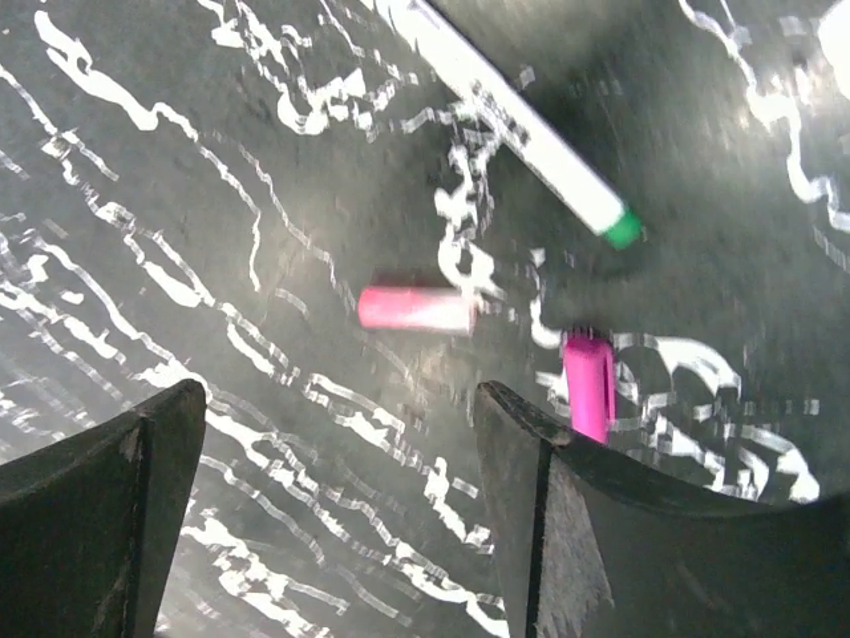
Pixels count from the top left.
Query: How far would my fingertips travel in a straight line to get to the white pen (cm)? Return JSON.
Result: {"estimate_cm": 8.5}
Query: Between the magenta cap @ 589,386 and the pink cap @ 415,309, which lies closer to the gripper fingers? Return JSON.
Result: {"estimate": "pink cap"}
